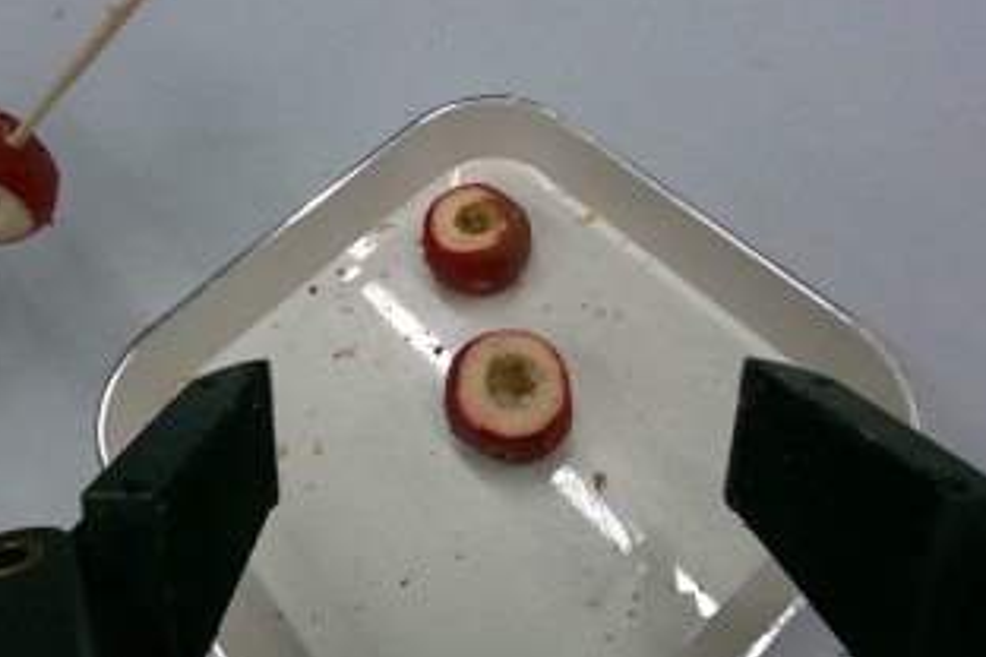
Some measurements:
Operator: With the tray located at 478,595 as the fixed target, is the fruit slice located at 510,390 moved down or up in the image?
Robot: down
Operator: Is the width of the fruit slice larger than 0.04 m?
Robot: no
